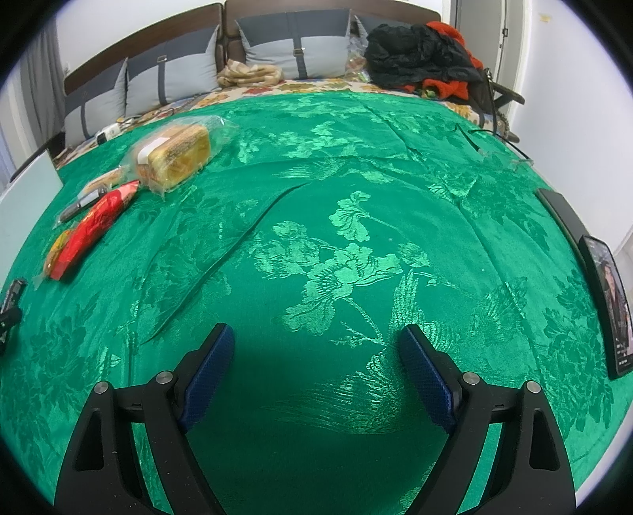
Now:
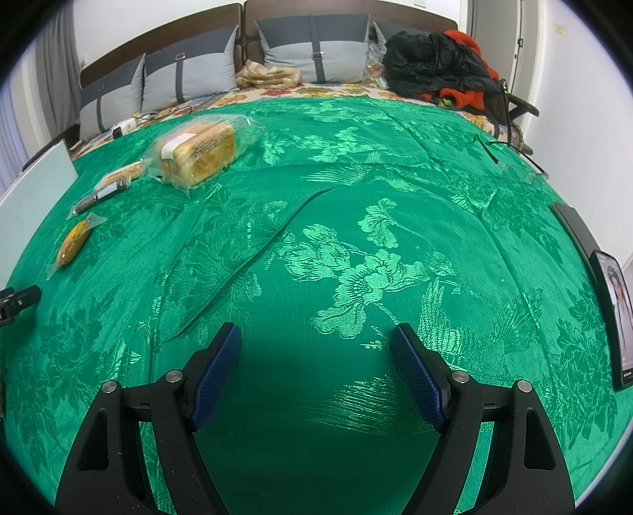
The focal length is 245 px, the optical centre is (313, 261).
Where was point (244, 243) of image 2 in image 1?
[215, 244]
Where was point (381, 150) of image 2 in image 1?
[356, 143]
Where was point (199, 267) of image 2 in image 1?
[173, 270]
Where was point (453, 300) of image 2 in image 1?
[428, 292]
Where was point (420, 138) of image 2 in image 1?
[398, 129]
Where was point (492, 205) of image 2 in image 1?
[472, 192]
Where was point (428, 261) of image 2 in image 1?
[401, 253]
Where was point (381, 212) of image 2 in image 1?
[353, 205]
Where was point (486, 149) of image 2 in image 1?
[467, 137]
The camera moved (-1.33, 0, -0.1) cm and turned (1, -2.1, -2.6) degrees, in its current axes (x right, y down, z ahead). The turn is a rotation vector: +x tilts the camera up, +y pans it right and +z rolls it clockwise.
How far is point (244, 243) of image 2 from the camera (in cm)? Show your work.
Same point in image 1: (215, 244)
Lens distortion: too large to triangulate
Estimated depth ≈ 15.6 cm
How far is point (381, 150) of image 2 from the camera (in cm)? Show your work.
Same point in image 1: (356, 143)
Lens distortion: too large to triangulate
Estimated depth ≈ 24.5 cm
